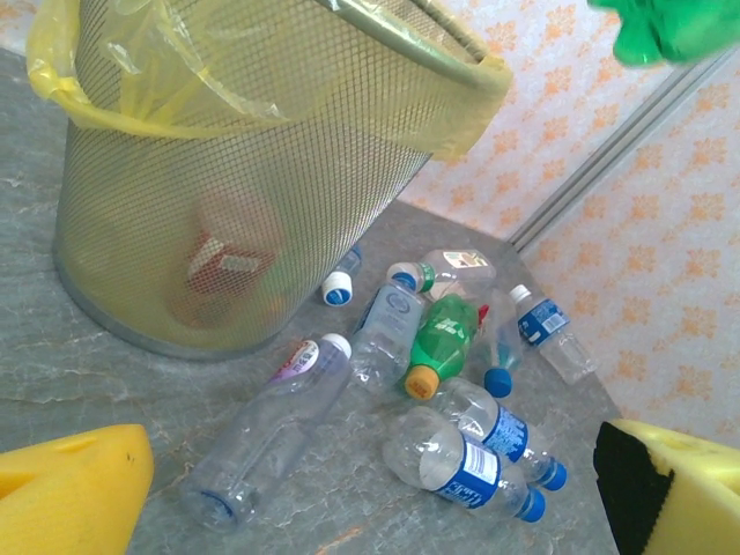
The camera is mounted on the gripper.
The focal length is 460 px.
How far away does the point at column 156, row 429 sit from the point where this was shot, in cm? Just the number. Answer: 30.8
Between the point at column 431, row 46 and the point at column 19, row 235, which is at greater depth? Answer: point at column 19, row 235
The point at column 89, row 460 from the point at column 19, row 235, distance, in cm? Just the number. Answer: 35.7
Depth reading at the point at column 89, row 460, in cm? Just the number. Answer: 7.7
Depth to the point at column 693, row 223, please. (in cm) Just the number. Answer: 73.6
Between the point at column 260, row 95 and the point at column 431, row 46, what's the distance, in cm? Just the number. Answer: 7.9
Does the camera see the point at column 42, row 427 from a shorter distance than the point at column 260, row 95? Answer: No.
